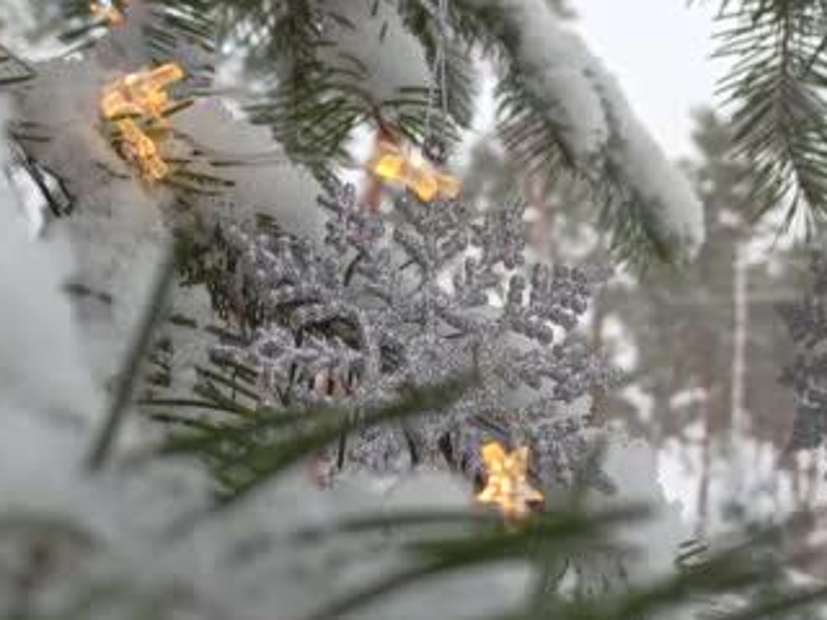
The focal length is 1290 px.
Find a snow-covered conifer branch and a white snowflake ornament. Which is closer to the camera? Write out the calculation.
Snow-covered conifer branch: at (580, 114), depth ≈ 47.4 cm
White snowflake ornament: at (425, 331), depth ≈ 32.2 cm
Compare the depths: 32.2 < 47.4
Answer: white snowflake ornament
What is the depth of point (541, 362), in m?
0.324
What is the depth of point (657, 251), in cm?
53.4
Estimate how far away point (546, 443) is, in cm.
31.4
